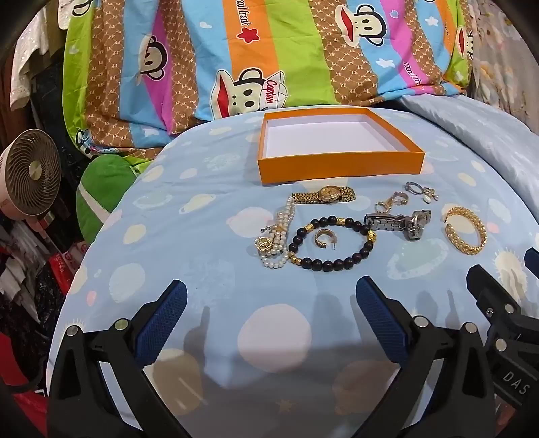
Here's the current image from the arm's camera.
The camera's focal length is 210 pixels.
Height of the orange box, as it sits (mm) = 33
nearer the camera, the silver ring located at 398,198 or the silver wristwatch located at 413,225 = silver wristwatch
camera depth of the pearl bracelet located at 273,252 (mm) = 157
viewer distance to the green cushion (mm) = 425
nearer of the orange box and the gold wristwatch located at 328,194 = gold wristwatch
